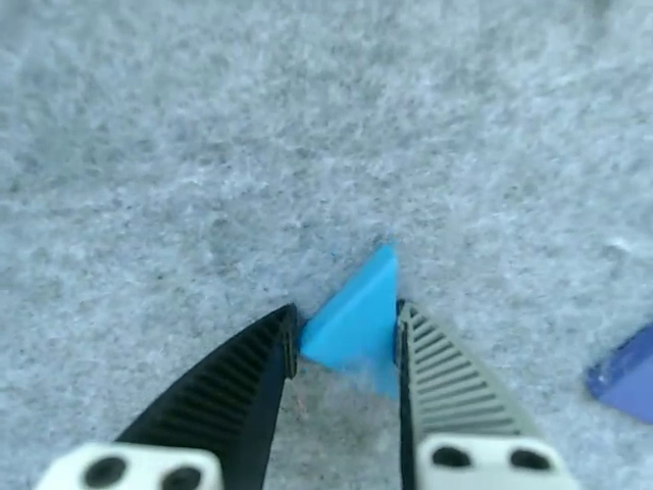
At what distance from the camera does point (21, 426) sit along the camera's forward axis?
0.595 feet

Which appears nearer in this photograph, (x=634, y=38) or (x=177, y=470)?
(x=177, y=470)

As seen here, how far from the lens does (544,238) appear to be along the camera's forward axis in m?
0.141

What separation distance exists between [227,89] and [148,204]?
0.043 metres

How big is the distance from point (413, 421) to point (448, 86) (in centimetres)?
8.4

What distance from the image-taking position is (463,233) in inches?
5.52

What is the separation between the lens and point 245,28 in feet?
0.379

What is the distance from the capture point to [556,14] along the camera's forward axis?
11.3 centimetres

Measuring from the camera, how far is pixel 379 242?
0.467ft

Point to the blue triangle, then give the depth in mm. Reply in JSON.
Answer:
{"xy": [362, 291], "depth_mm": 127}

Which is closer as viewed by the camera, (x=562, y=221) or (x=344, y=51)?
(x=344, y=51)

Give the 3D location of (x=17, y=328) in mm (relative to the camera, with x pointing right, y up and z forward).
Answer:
(-106, -29, 159)

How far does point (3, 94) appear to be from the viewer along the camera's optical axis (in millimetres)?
123

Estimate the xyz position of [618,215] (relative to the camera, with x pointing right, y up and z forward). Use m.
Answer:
(0.086, 0.008, 0.137)

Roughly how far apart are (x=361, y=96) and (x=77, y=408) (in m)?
0.156

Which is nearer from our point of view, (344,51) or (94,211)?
(344,51)

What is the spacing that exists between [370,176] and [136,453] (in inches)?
3.55

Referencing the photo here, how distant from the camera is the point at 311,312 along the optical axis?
15.5 centimetres

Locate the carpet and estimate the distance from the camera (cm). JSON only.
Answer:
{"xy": [154, 153], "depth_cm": 13.1}
